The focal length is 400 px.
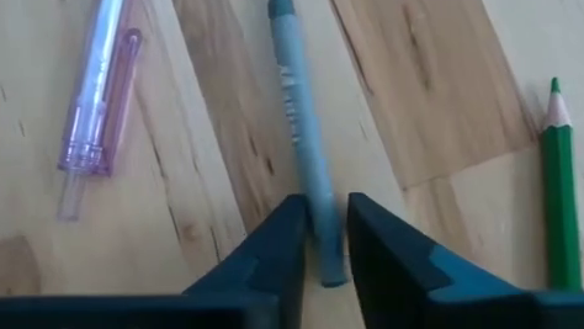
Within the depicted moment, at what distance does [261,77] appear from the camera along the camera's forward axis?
0.10m

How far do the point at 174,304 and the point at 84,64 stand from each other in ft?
0.28

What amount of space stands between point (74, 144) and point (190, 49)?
0.04 m

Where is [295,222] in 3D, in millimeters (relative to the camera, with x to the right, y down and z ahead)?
(1, 12, 86)

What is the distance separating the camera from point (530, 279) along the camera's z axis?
10.3cm

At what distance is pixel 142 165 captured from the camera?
102 millimetres

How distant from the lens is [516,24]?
4.14 inches

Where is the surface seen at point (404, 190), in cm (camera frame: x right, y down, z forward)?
(2.9, 0.7, 10.3)

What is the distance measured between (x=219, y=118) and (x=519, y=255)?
3.33 inches

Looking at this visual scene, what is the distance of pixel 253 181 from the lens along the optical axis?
102mm

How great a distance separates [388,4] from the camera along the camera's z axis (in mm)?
105

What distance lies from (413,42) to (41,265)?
0.11 m

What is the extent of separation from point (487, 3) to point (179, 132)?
0.292 feet

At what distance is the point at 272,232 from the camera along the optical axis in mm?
81

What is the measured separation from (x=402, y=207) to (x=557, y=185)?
0.04 m

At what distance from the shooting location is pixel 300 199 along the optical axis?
10.2 cm

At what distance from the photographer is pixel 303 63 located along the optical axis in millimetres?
99

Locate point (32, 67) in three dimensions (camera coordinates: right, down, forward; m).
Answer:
(-0.068, -0.025, 0.102)
